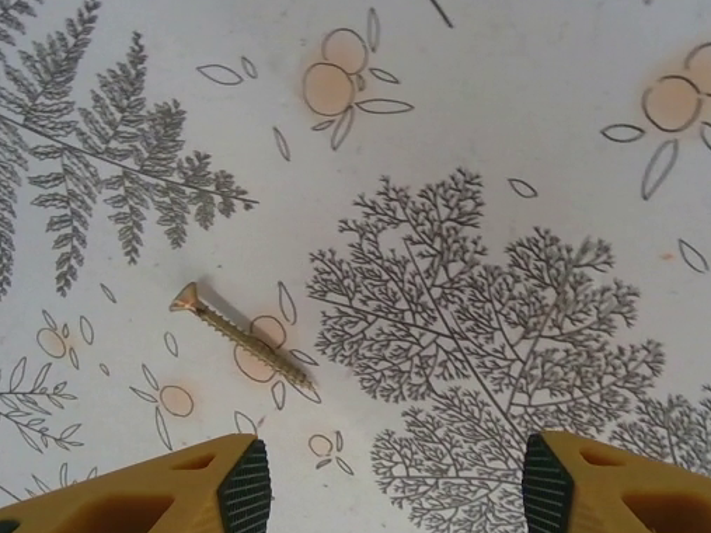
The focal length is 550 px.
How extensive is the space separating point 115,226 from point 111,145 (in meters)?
0.018

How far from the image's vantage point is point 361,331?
0.116 metres

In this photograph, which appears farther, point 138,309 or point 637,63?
point 138,309

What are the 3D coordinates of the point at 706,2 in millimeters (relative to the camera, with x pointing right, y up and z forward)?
(57, 43, 85)

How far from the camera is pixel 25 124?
123 millimetres

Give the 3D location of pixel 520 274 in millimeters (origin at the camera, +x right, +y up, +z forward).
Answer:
(32, -1, 105)

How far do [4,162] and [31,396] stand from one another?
0.058 meters

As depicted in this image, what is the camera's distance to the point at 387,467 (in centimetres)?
12.4

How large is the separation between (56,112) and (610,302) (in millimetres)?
120

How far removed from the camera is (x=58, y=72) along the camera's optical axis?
118 mm

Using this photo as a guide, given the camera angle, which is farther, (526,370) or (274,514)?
(274,514)

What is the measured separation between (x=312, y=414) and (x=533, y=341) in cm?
5.1

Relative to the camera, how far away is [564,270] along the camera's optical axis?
0.102 m

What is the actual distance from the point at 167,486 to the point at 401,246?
0.193 ft

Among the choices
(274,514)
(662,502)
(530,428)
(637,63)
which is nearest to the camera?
(662,502)

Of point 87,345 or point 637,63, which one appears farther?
point 87,345

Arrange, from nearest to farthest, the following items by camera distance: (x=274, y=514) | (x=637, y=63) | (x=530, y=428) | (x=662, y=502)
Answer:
(x=662, y=502) → (x=637, y=63) → (x=530, y=428) → (x=274, y=514)

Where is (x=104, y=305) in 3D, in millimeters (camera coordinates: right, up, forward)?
(-57, -9, 131)

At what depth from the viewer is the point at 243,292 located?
121 mm

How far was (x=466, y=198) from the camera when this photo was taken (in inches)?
4.08

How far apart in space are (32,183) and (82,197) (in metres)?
0.012

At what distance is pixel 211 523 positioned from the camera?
0.070 m

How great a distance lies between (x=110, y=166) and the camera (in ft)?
0.397
